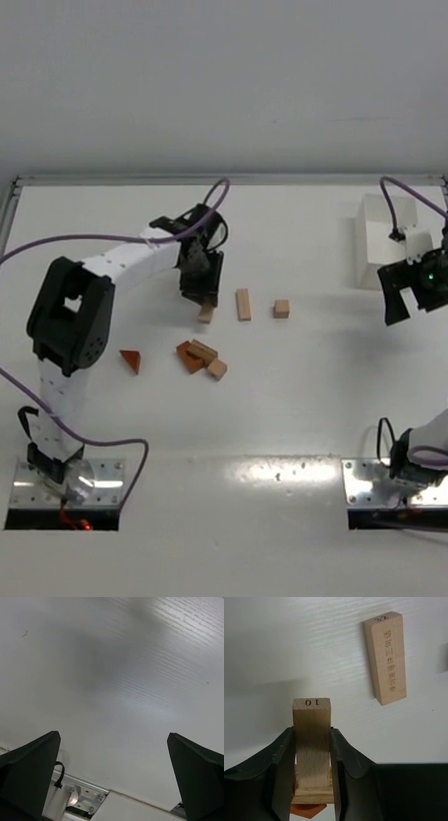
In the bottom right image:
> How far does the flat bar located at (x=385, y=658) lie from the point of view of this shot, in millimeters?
Estimated at 162 millimeters.
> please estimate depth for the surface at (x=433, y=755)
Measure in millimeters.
Close to 281 millimeters.
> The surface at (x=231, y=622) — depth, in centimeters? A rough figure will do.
13 centimeters, roughly.
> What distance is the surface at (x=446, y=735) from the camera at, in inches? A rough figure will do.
Looks like 10 inches.
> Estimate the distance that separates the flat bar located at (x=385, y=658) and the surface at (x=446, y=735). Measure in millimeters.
About 160 millimeters apart.
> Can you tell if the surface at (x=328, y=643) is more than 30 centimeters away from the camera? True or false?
False
